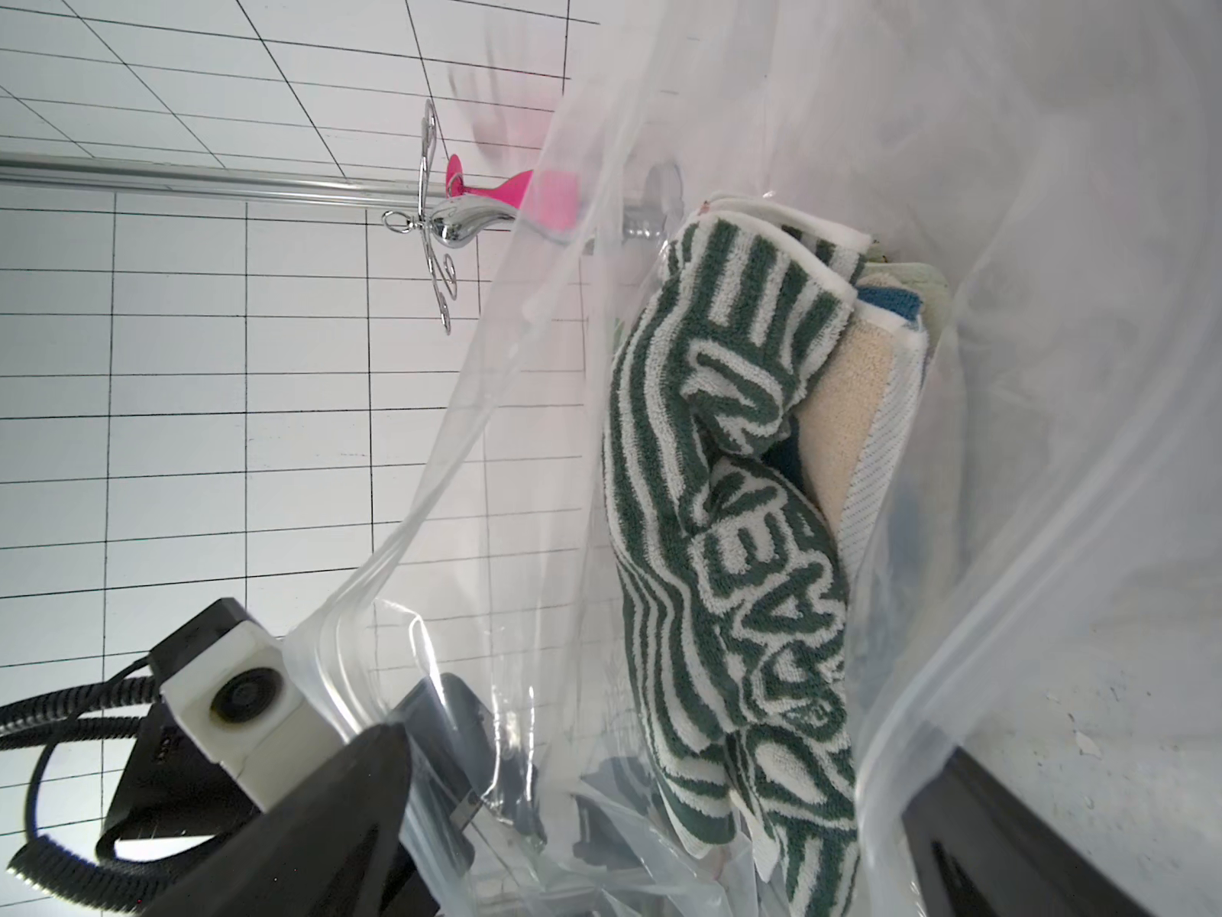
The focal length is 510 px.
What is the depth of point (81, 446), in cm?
71.1
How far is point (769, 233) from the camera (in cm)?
19.6
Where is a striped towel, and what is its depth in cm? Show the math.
Position in the image: (732, 578)
Endpoints: (615, 554), (836, 559)
Size in pixels = √((836 − 615)² + (559 − 554)²) = 221 px
Real size ≈ 9.3 cm
Distance from the camera = focal length × real size ÷ size in pixels = 510 × 9.3 ÷ 221 = 21.5 cm
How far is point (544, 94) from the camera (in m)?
0.642
